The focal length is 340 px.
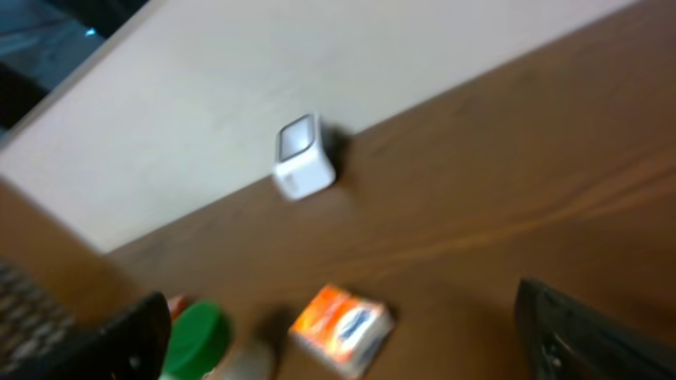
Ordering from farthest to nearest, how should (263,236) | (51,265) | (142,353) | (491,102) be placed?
(51,265)
(263,236)
(491,102)
(142,353)

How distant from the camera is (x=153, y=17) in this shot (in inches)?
22.03

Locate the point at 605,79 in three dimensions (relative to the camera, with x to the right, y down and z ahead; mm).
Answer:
(294, -118, 368)

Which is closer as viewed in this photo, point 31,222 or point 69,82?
point 69,82

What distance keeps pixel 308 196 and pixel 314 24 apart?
0.880ft

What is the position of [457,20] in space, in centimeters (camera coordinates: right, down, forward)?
(18.2, -24.9, 50.3)

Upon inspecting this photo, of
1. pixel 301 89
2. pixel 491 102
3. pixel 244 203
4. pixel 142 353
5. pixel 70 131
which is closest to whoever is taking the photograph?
pixel 142 353

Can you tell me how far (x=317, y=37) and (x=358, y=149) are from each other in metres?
0.190

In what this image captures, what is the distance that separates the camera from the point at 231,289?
1.502ft

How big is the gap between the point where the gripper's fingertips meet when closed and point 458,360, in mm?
182

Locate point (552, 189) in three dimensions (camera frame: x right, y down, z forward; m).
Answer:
(0.190, 0.001, 0.297)

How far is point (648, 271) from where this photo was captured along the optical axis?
212mm

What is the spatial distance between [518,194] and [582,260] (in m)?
0.087

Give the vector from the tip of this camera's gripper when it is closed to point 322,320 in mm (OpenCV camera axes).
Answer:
(-10, 74, 189)

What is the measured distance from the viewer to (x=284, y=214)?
0.537 metres

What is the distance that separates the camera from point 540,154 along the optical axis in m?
0.337

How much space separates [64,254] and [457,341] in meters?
1.033

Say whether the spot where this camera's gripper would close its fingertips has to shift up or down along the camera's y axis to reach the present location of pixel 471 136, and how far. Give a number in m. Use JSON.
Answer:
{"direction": "up", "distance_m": 0.099}

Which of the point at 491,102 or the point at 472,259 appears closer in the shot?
the point at 472,259

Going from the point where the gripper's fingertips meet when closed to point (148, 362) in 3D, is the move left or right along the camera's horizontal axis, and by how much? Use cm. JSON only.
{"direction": "left", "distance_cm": 4.6}

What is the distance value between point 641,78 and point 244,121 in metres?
0.578

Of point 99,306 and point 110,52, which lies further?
point 99,306

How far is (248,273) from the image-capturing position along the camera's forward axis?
0.465 meters

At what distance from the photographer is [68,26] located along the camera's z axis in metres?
0.643

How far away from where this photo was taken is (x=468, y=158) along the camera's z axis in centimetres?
39.4

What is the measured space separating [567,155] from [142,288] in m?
0.685

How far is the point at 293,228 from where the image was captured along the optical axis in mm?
492
